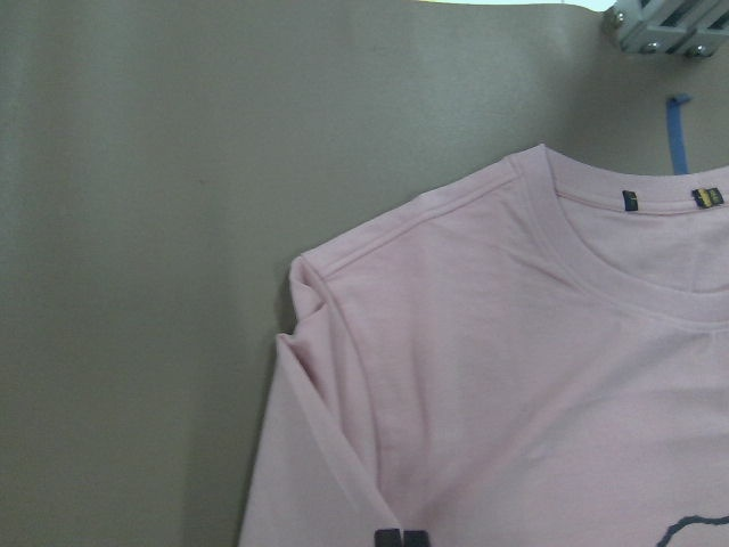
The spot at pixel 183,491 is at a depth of 24cm.
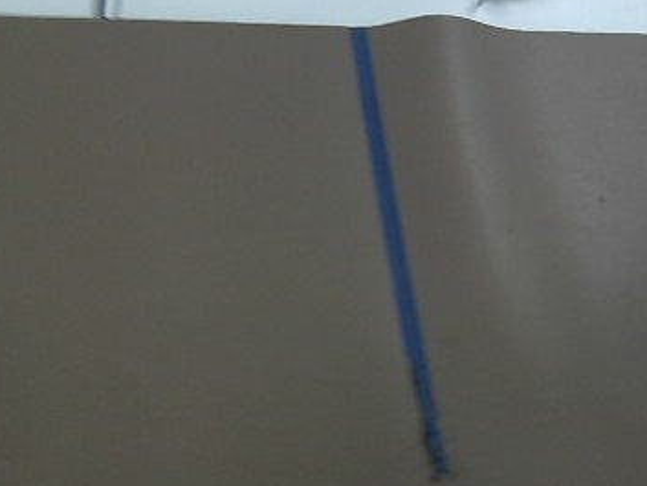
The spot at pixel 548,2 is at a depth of 66cm.
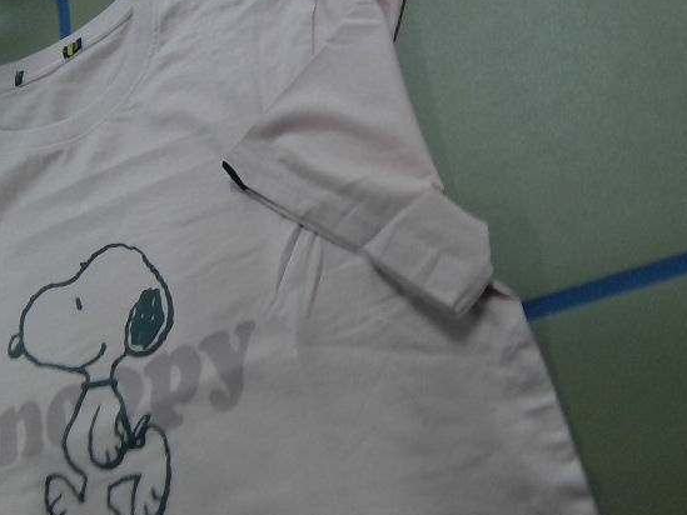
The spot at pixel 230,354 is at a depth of 33cm.
